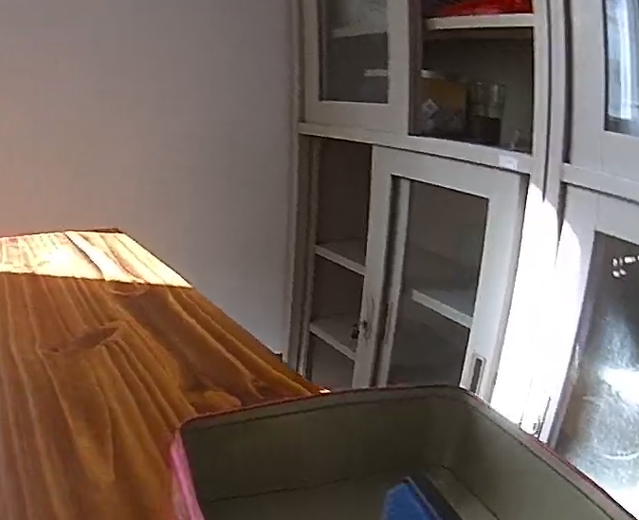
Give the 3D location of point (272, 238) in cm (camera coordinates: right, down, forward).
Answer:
(-13.5, -6.1, 168.6)

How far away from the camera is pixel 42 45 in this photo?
1226 mm

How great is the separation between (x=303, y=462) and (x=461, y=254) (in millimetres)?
964

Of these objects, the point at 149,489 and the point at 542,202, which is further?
the point at 542,202

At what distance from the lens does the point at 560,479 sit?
0.877 feet

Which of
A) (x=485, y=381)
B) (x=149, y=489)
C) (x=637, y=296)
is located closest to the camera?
(x=149, y=489)

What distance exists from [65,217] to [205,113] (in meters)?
0.456

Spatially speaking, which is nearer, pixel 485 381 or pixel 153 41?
pixel 485 381

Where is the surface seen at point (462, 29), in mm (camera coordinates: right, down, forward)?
(334, -486, 1174)

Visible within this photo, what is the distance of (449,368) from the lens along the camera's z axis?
1.281 m

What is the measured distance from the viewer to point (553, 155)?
93.7 cm

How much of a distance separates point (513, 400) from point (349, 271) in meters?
0.715

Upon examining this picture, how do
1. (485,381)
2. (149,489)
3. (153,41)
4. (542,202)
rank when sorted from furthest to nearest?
(153,41), (485,381), (542,202), (149,489)

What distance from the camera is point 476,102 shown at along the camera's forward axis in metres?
1.252

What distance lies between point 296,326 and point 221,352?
129.4 cm

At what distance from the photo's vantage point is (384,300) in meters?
1.407

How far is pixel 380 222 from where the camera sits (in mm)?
1381

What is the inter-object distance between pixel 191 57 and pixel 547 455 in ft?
4.547

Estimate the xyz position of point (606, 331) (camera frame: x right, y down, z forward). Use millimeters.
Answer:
(499, 104, 906)

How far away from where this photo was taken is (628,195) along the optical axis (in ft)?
2.708

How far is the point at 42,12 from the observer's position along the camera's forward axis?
1.208 meters

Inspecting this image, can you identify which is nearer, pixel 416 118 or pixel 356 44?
pixel 416 118

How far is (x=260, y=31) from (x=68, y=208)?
709 mm
